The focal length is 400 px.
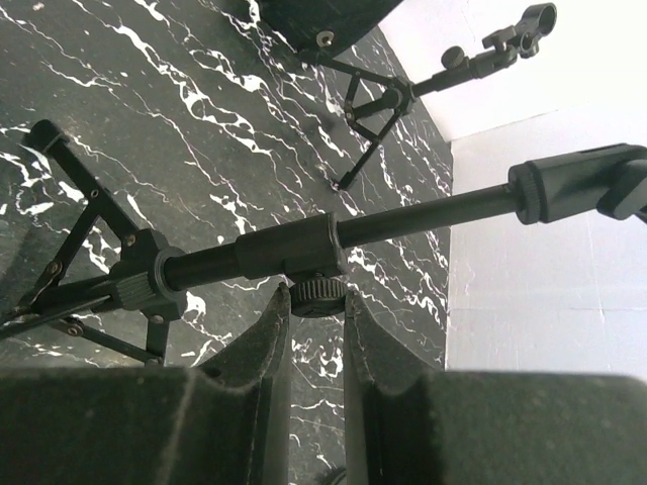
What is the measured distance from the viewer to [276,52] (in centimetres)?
40.9

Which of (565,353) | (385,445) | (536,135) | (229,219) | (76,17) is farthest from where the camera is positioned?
(536,135)

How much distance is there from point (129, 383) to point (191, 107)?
316 millimetres

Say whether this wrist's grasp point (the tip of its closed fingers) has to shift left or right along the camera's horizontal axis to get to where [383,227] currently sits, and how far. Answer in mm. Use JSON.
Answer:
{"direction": "right", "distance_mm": 23}

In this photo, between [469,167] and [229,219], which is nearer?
[229,219]

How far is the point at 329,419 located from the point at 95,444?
40.5 centimetres

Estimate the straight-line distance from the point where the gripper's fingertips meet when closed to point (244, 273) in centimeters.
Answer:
3.1

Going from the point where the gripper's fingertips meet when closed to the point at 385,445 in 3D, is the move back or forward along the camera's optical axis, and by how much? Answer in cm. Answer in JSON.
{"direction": "back", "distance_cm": 9.8}

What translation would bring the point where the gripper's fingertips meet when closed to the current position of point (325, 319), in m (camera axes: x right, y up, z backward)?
(0.003, -0.057, -0.268)

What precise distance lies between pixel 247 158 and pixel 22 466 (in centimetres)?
34.2

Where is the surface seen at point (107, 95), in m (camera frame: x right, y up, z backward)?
(-0.142, 0.099, -0.257)

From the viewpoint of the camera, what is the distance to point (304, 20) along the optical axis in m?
0.407

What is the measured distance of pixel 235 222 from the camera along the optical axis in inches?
13.11

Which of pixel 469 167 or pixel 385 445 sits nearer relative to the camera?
pixel 385 445

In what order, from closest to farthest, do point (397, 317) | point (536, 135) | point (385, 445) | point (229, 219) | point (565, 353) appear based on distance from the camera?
point (385, 445), point (229, 219), point (397, 317), point (565, 353), point (536, 135)

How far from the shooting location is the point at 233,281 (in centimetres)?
32.3

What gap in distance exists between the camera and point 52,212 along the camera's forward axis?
0.728 ft

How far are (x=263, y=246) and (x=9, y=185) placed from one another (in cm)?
15.9

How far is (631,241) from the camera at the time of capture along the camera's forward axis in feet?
2.011

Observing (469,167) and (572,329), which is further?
(469,167)

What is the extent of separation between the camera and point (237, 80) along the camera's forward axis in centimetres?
35.6

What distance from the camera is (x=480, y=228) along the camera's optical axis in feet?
2.513

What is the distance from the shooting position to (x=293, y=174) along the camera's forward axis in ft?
1.333

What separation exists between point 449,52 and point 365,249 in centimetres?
23.9

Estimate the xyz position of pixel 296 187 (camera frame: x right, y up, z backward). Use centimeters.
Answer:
(-2.8, 6.0, -40.7)

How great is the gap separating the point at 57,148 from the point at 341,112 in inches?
13.85

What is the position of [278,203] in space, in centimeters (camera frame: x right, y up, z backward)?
(-4.4, 4.1, -38.1)
